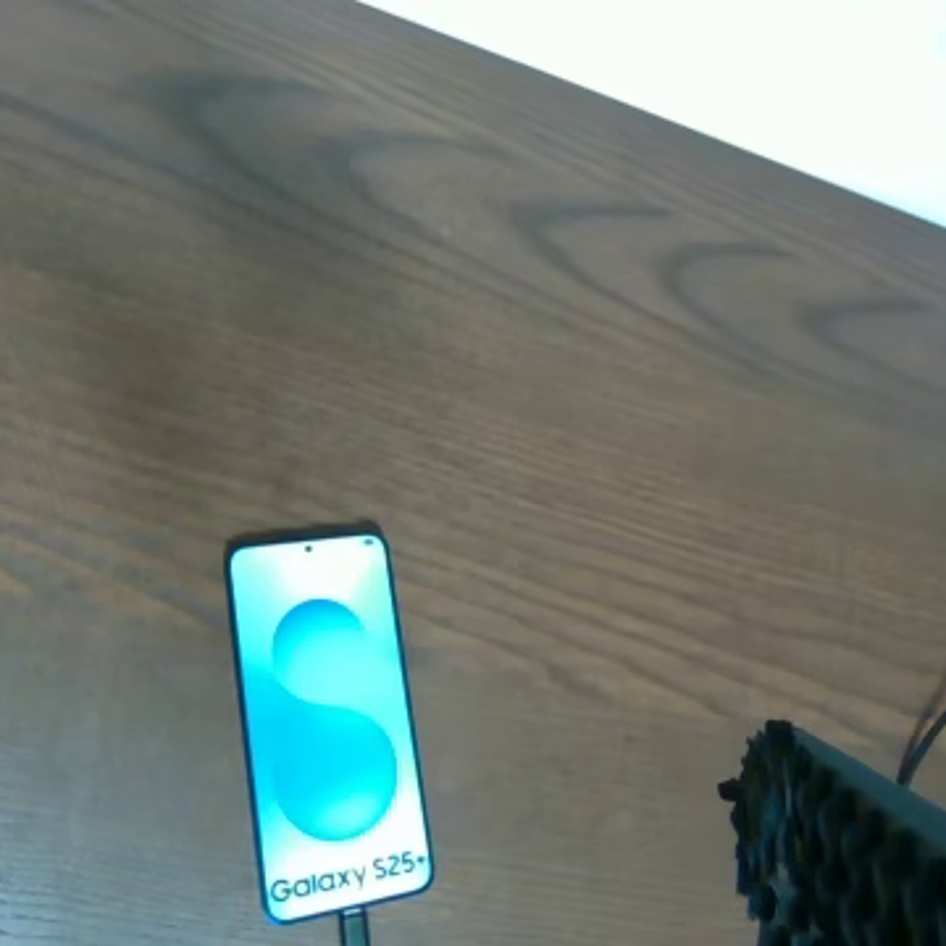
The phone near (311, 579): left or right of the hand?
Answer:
Easy: left.
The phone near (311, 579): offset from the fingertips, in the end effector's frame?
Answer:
Go 2.0 cm to the left, 13.7 cm down and 25.0 cm forward.
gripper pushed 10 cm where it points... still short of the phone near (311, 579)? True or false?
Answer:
True.
